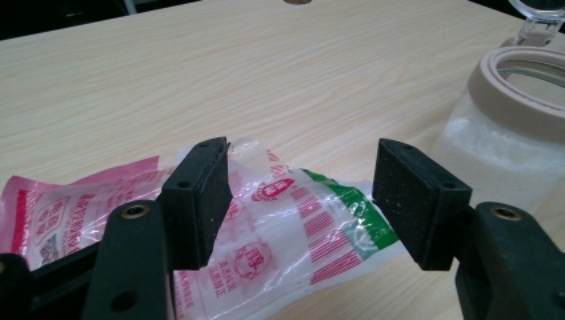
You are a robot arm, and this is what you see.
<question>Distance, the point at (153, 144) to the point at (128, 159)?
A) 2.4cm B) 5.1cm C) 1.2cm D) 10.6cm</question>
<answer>A</answer>
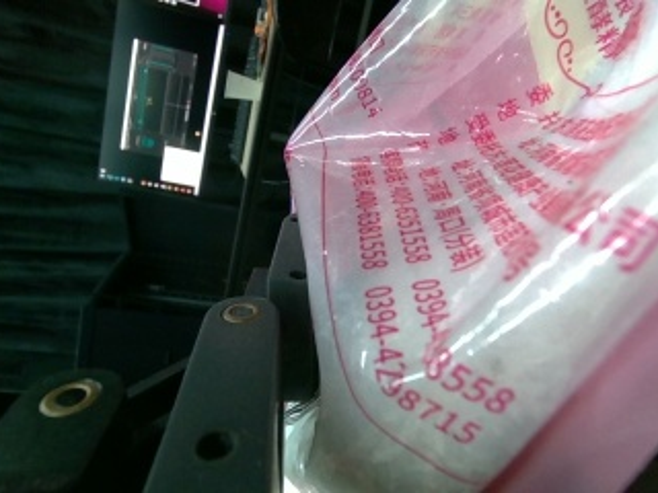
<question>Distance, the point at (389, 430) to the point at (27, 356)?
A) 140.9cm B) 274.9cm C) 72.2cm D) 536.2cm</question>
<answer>B</answer>
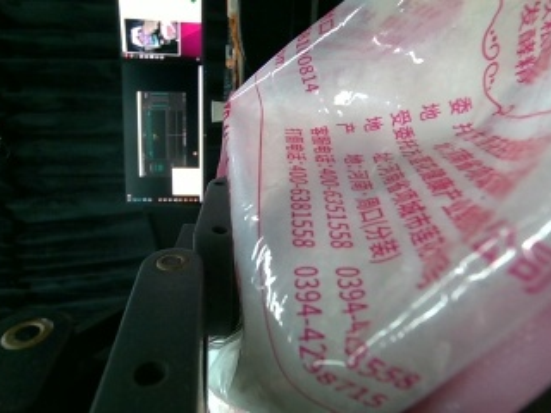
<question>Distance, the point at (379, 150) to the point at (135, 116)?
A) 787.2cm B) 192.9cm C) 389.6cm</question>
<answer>B</answer>
